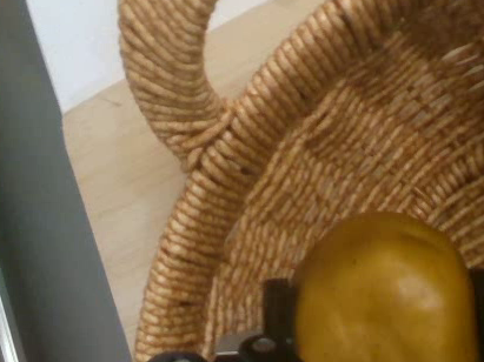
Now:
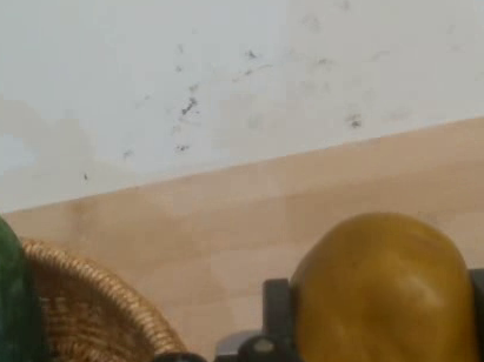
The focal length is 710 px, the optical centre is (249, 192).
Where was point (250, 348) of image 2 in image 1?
on the gripper
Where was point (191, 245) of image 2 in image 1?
out of view
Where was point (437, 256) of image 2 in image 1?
moved
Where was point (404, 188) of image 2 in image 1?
out of view
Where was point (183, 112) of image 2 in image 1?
out of view
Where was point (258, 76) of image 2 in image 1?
out of view
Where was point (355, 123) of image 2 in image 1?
out of view
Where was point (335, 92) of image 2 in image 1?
out of view
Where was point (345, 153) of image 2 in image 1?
out of view
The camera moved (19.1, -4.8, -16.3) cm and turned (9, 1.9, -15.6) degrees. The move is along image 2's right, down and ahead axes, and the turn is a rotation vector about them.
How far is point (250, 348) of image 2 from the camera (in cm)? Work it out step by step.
Same point in image 1: it moves with the camera, so can't triangulate
Estimated depth ≈ 13.5 cm
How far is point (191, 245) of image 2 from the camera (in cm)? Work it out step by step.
Same point in image 1: out of view, so can't triangulate
Estimated depth ≈ 37.8 cm
